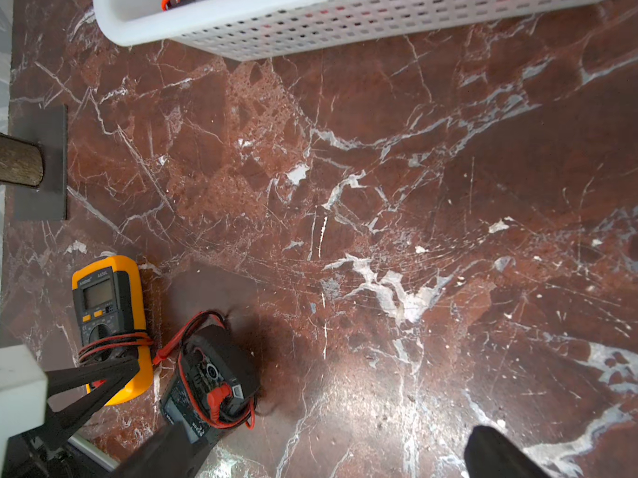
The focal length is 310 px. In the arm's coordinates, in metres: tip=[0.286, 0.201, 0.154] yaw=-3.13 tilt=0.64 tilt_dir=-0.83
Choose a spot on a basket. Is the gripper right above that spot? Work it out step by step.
Basket: pixel (323, 22)
Spot straight below the gripper: (416, 334)
Error right in the image ≈ -0.050 m
Error up in the image ≈ 0.193 m
Image right, in the arm's axes = (cos(yaw), sin(yaw)) = (cos(-3.13), sin(-3.13)) = (-1.000, -0.012)
Image up, in the arm's axes = (-sin(yaw), cos(yaw)) = (0.012, -1.000)
Move = error right × image right + error up × image up = -0.050 × (-1.000, -0.012) + 0.193 × (0.012, -1.000) = (0.052, -0.192) m
Target = tip + move = (0.286, 0.201) + (0.052, -0.192) = (0.338, 0.009) m
Length of the move = √(0.052² + (-0.192)²) = 0.199 m
Lined up (within 0.02 m)? 0.199 ≥ 0.02, so no
